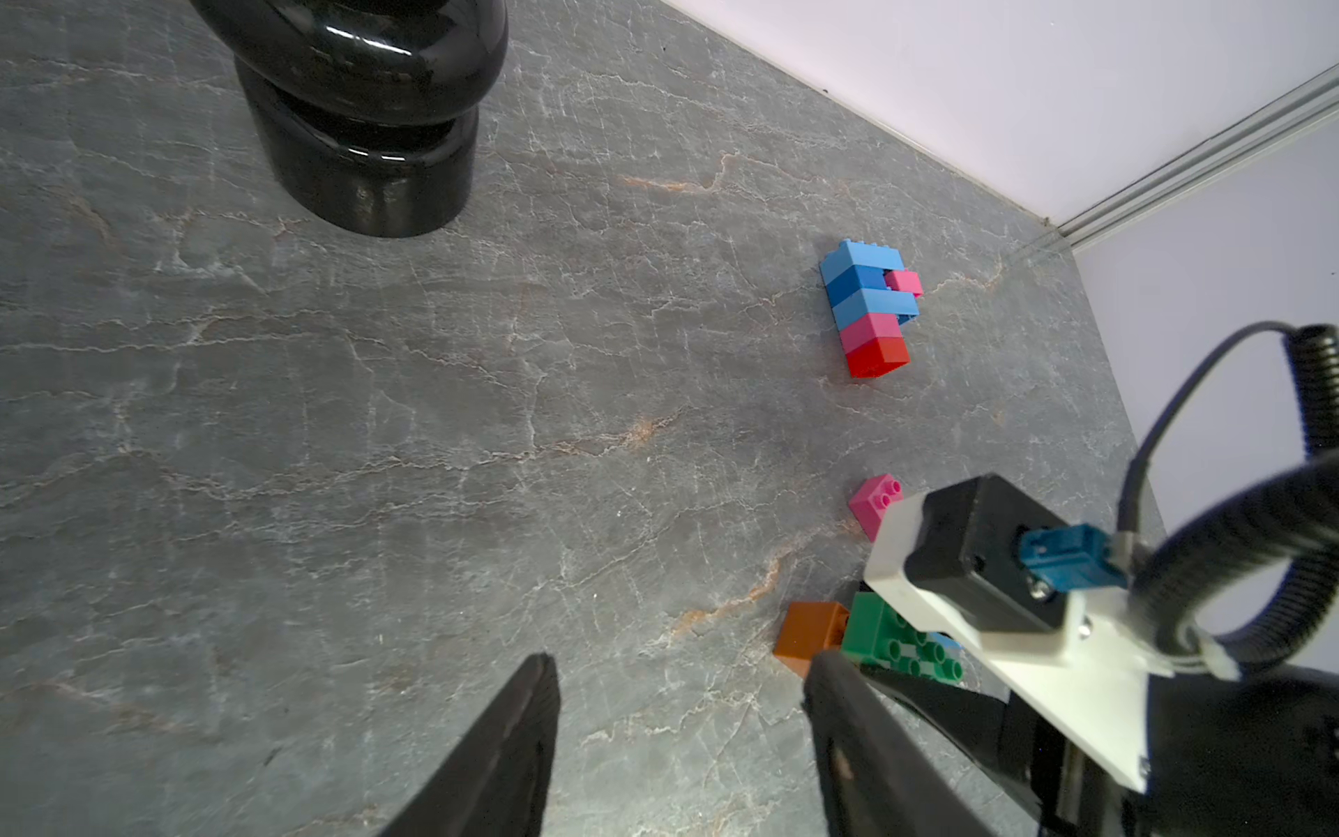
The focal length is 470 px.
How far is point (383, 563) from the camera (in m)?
0.199
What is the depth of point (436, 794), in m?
0.061
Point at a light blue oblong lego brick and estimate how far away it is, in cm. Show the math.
Position in the image: (872, 300)
Edge pixels: (833, 311), (915, 302)
Apparent size = sqrt((915 - 833)^2 + (311 - 302)^2) = 82 px
True size: about 6.8 cm
Distance = focal length * true size / apparent size = 470 * 6.8 / 82 = 39.0 cm
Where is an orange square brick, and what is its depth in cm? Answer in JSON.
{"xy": [816, 620], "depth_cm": 26.1}
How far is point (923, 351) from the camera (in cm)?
43.3
